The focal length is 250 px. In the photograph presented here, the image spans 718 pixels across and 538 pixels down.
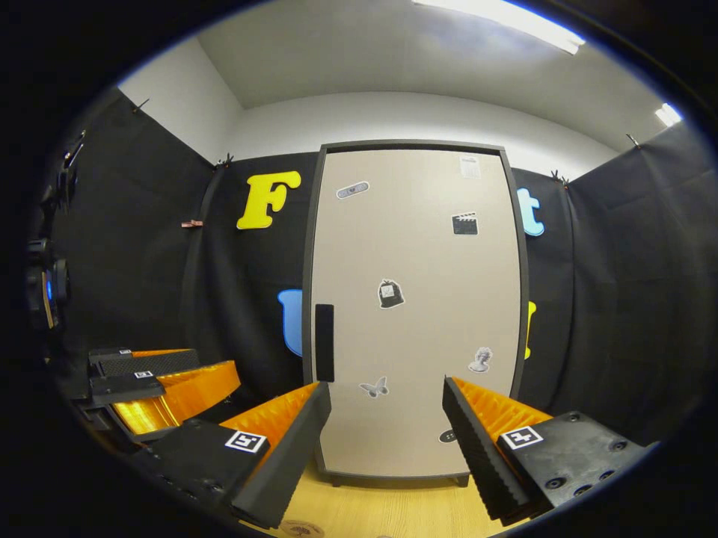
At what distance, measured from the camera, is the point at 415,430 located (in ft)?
1.087

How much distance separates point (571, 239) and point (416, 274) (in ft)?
3.395

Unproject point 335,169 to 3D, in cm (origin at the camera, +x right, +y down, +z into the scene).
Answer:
(-5.1, -22.5, 44.0)

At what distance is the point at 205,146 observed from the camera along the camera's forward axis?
107.8cm

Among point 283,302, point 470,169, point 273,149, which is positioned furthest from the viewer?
point 273,149

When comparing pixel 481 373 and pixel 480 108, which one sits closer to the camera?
pixel 481 373

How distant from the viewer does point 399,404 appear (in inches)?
13.56

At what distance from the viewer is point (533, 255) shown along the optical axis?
0.847 metres

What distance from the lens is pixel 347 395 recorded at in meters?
0.364

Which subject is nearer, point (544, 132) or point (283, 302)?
point (283, 302)

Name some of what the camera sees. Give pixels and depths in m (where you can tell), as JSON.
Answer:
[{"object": "round coaster", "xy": [302, 529]}, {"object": "tall beige cabinet door", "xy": [418, 300], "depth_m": 0.364}, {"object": "light wooden tabletop", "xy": [396, 508]}]

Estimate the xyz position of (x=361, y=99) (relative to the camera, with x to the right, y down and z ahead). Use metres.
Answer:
(-0.021, -1.366, 1.298)

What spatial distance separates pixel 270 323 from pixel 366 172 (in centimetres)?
74.8

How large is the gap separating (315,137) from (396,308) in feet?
4.389

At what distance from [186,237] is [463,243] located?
114.7 cm

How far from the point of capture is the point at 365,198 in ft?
1.355

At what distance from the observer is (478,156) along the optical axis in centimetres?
38.1

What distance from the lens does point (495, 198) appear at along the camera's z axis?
14.10 inches
